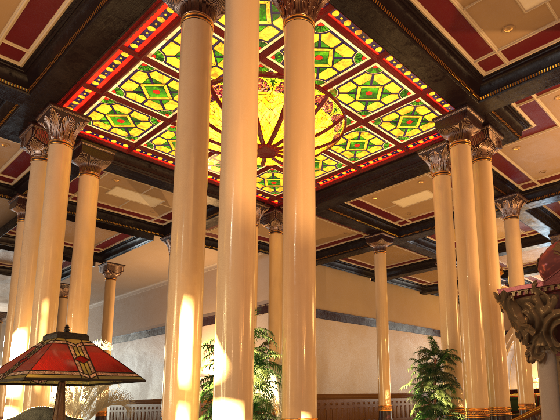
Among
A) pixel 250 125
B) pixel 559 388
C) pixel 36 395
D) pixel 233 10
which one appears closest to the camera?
pixel 559 388

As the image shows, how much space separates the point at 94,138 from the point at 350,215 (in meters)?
6.50

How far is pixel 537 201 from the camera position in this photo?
1242cm

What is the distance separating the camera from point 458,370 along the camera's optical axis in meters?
8.42

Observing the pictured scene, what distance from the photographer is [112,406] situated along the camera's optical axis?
74.8 feet

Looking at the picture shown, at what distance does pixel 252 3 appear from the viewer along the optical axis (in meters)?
5.61

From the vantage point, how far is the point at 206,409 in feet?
57.9

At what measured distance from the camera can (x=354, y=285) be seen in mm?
19543

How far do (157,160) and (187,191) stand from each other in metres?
6.14

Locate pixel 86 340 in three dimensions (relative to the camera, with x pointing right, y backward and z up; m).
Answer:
(-0.54, -1.43, -0.37)

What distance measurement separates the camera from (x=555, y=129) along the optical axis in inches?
390

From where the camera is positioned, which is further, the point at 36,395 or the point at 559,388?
the point at 36,395

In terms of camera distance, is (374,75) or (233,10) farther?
(374,75)

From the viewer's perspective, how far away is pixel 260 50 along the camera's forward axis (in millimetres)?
8064

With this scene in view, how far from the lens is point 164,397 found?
15.7 ft

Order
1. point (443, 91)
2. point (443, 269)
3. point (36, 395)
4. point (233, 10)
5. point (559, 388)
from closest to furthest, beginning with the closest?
point (559, 388), point (233, 10), point (36, 395), point (443, 91), point (443, 269)

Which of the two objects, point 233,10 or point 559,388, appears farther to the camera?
point 233,10

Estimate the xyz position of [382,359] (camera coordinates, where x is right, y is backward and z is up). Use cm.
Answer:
(292, -1351, -414)

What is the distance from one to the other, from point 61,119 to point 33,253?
227cm

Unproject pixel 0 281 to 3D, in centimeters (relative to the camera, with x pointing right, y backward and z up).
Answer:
(-1163, -2204, -307)

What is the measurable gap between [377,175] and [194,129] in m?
6.51

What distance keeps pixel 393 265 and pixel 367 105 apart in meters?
11.1

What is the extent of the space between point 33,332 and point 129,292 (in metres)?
16.6
